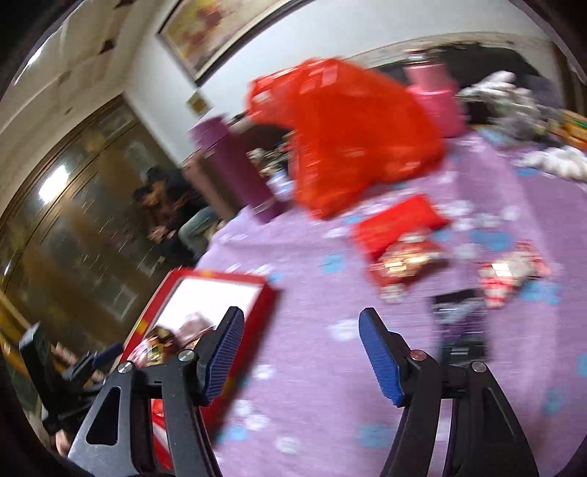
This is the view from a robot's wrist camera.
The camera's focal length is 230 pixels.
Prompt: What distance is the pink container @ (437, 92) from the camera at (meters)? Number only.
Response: 0.253

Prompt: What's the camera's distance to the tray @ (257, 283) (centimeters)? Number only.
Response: 28.2

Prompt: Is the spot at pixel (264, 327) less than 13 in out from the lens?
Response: Yes.

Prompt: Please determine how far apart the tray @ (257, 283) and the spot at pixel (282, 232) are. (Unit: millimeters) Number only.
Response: 109

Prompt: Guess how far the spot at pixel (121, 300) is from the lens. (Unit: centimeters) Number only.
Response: 226.3

